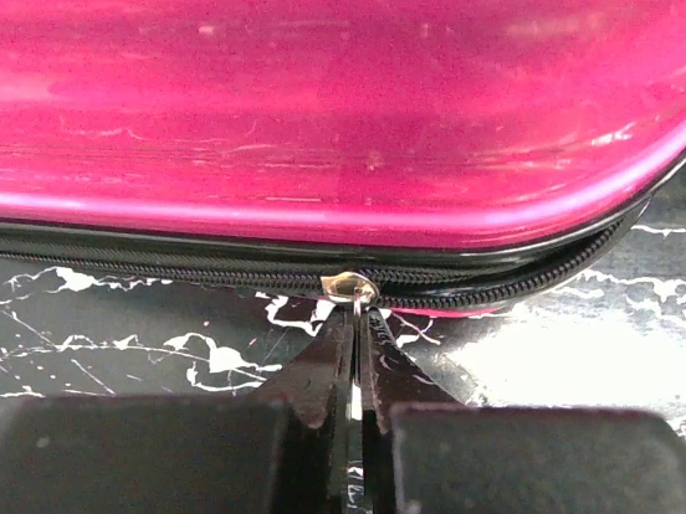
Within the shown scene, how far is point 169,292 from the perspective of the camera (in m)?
0.28

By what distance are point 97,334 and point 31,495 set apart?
0.922ft

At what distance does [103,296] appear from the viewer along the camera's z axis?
28.7cm

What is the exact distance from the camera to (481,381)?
0.768 feet

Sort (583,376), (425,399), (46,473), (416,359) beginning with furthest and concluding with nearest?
(583,376)
(416,359)
(425,399)
(46,473)

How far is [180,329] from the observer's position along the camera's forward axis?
272 millimetres

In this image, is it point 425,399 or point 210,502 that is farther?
point 425,399

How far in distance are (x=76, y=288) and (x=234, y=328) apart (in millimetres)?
105

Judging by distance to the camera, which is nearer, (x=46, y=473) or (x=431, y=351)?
(x=46, y=473)

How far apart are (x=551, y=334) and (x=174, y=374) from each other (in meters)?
0.20

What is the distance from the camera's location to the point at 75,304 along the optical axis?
0.29m

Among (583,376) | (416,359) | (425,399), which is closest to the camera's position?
(425,399)

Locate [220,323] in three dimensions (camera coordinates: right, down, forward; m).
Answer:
(-0.067, 0.037, 0.268)

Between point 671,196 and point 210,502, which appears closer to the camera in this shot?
point 210,502

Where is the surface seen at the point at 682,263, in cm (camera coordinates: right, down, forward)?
(16.6, 0.3, 22.8)

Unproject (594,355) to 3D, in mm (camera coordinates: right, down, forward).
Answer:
(121, 47, 226)

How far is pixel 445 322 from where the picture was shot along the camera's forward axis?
0.802ft

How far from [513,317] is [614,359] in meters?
0.05

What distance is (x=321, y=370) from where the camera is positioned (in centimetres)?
10.1

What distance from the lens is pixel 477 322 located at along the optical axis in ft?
0.79

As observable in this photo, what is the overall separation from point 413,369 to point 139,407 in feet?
0.22

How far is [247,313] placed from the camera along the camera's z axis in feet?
0.88

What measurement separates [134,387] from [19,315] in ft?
0.30
